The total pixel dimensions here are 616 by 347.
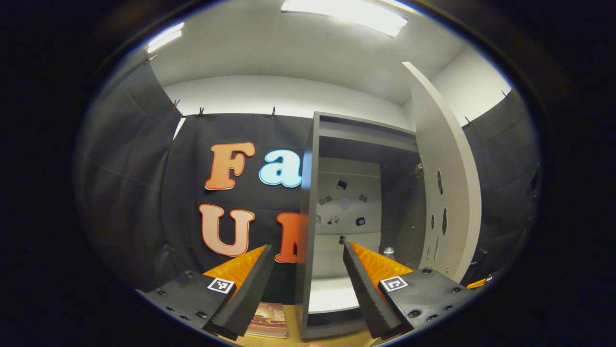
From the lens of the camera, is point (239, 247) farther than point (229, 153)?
No

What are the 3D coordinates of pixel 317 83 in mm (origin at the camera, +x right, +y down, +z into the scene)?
(125, -1278, 1584)

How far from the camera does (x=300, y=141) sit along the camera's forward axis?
2.897ft

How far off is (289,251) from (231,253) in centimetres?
29.7

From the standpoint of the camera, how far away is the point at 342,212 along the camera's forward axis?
58.8 centimetres

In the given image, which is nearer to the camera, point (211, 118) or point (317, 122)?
point (317, 122)

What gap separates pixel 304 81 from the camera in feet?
5.11

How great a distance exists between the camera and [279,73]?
5.004ft

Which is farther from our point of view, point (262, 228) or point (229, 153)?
point (229, 153)

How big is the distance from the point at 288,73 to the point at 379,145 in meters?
1.79

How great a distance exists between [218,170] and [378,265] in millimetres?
845

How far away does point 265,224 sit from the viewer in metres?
0.67

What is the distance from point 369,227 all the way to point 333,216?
0.17 meters

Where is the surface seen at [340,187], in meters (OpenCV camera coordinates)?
(0.139, 0.061, 0.628)

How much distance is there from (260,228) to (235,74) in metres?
2.09

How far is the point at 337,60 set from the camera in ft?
4.07

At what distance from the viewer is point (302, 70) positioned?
145.2 centimetres

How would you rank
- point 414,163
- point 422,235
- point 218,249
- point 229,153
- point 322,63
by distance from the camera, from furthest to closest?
point 322,63 > point 229,153 > point 218,249 > point 414,163 > point 422,235

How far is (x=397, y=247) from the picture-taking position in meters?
0.46

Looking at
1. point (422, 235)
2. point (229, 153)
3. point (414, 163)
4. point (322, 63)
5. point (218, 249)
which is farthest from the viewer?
point (322, 63)

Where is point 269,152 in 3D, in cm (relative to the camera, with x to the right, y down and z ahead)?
(-21.4, -14.1, 82.7)

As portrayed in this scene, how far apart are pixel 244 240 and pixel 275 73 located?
2.02 metres

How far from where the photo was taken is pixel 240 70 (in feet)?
4.54
